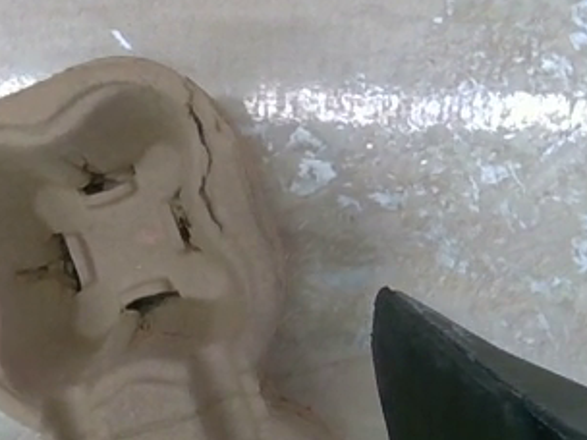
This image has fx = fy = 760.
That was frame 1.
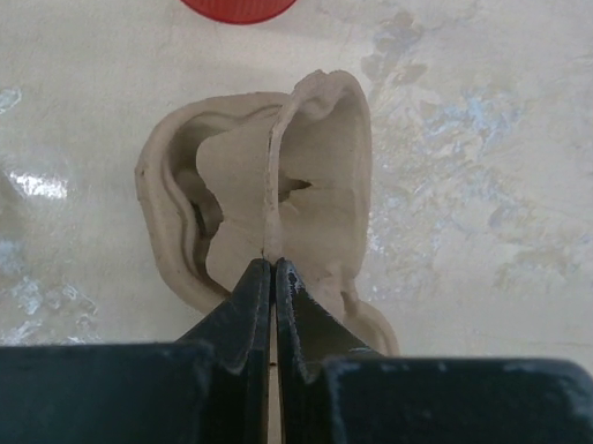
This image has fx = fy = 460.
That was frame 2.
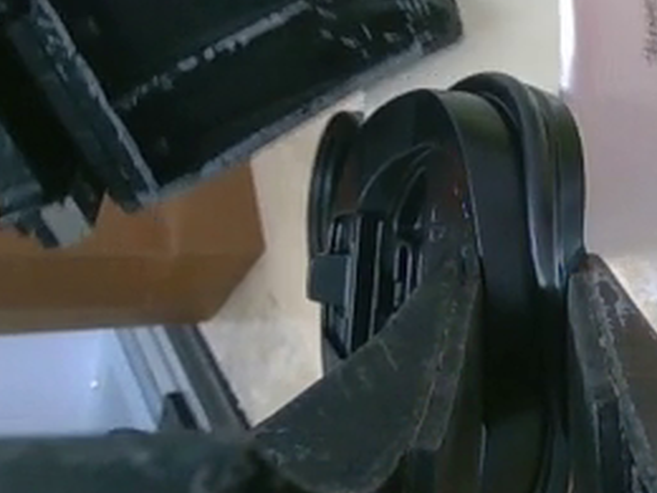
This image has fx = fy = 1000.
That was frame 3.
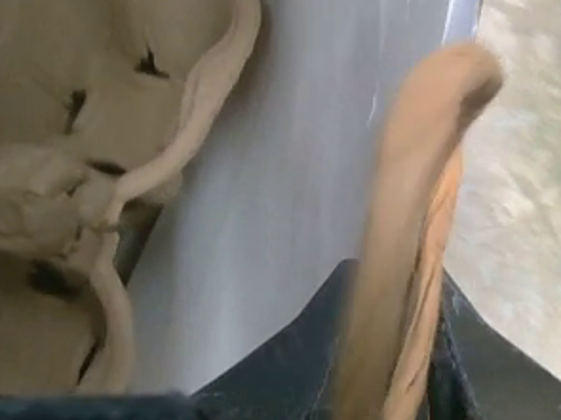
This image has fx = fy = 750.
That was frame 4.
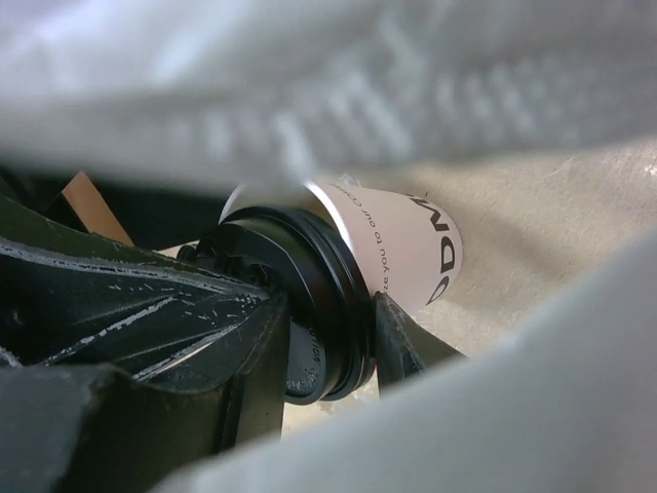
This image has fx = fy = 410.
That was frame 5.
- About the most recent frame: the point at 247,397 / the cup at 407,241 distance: 11.4 cm
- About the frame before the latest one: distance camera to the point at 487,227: 38.3 cm
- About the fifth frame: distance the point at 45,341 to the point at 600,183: 22.6 cm
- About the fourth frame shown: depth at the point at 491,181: 38.8 cm
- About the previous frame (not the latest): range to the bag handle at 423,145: 8.3 cm
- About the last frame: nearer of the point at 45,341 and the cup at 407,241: the point at 45,341
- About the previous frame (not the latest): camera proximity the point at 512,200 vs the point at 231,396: the point at 231,396
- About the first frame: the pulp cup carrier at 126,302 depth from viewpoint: 26.3 cm
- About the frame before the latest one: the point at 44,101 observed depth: 25.2 cm
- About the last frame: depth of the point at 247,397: 7.0 cm
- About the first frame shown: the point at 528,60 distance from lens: 27.4 cm
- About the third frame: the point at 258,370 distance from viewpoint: 61.3 cm
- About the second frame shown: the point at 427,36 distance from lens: 32.6 cm
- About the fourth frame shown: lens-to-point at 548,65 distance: 40.7 cm
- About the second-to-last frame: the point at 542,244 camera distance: 38.5 cm
